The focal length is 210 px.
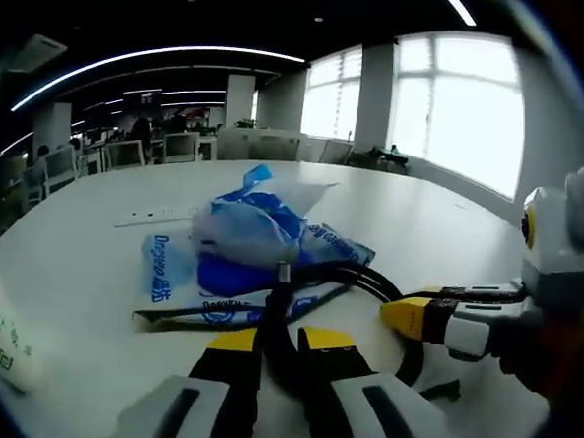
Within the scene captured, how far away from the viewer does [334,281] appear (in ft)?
0.613

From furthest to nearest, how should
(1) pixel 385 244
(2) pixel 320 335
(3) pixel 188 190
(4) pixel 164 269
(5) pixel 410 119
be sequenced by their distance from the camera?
(5) pixel 410 119
(3) pixel 188 190
(1) pixel 385 244
(4) pixel 164 269
(2) pixel 320 335

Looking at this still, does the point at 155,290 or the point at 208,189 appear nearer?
the point at 155,290

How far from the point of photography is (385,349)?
12.6cm

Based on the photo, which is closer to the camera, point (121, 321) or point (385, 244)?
point (121, 321)

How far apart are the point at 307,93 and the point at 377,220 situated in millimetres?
4134

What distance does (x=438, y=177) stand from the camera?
1602mm

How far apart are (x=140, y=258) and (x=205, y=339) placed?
13.4 centimetres

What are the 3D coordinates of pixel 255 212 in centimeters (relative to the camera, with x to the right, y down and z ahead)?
(-3.2, -0.6, 17.9)

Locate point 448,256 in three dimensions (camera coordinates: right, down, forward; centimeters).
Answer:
(27.7, 6.1, 28.6)

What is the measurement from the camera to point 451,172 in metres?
1.464

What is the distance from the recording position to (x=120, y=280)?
148 millimetres

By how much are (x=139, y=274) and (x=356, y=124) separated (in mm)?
2948

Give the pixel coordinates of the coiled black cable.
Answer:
(367, 282)

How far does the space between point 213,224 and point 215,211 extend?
0.013 m

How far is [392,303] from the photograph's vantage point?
14.5cm

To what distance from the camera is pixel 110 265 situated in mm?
161

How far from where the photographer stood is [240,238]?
0.182 m
